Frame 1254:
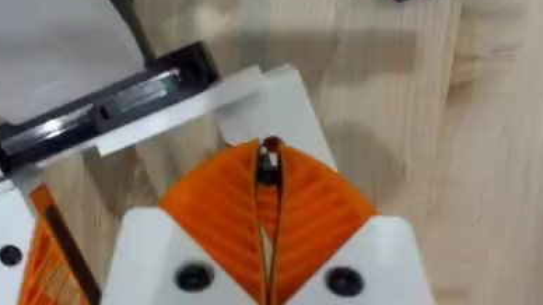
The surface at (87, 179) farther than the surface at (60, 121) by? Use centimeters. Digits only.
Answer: 20.3
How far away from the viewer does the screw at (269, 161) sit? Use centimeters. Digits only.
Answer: 18.6
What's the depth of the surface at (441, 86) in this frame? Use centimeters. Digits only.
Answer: 39.2
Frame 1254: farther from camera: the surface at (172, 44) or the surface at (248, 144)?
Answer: surface at (172, 44)
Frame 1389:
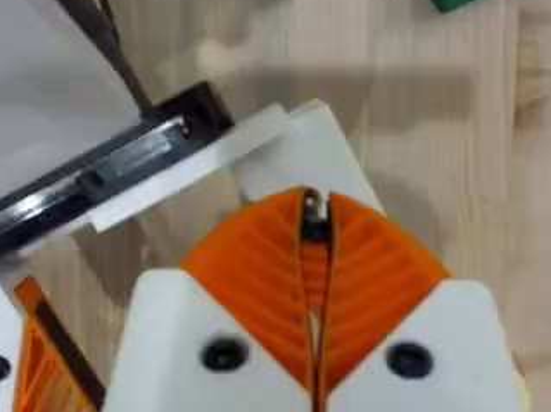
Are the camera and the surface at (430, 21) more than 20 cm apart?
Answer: yes
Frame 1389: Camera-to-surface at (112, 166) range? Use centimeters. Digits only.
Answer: 20.4
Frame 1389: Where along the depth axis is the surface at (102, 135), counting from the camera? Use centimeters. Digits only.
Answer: 19.8
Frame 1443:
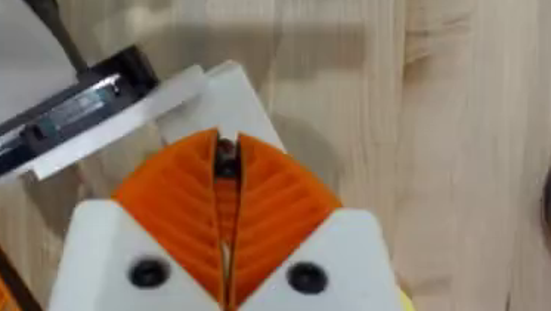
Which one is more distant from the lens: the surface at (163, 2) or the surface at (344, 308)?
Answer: surface at (163, 2)
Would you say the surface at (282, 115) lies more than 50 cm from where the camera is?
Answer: no
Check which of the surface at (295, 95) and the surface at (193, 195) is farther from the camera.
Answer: surface at (295, 95)
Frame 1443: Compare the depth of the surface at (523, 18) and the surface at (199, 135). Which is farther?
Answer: surface at (523, 18)
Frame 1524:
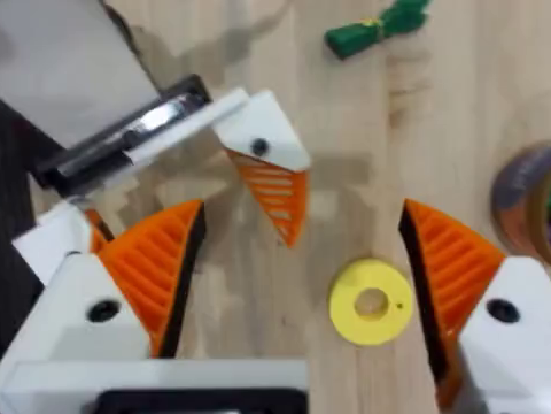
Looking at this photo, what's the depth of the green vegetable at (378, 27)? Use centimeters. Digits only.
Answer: 39.7
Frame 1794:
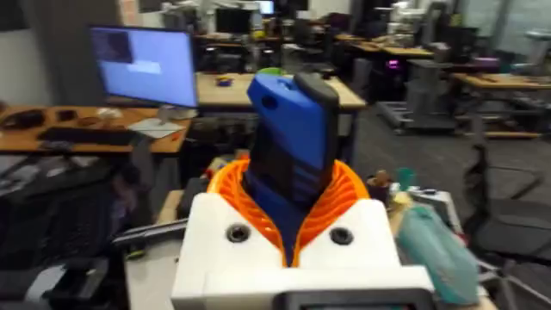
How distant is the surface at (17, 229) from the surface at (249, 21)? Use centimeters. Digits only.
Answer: 506.7
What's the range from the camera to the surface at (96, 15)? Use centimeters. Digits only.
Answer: 288.8
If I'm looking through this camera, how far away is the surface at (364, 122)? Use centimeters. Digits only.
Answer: 443.8
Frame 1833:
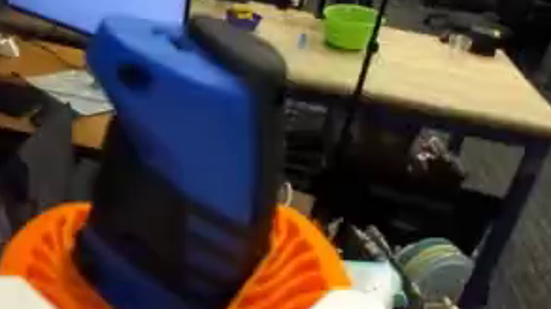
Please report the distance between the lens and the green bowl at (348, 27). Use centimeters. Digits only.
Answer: 262.3
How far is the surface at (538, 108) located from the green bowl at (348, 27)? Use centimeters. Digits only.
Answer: 69.3
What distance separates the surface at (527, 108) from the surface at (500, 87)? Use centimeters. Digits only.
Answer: 21.3
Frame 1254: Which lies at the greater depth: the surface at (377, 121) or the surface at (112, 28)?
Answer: surface at (377, 121)
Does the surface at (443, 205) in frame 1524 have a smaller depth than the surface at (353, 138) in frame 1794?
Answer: yes
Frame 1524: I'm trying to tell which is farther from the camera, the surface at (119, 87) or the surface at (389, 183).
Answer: surface at (389, 183)
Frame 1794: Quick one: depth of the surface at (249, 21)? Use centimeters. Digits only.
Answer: 528.1
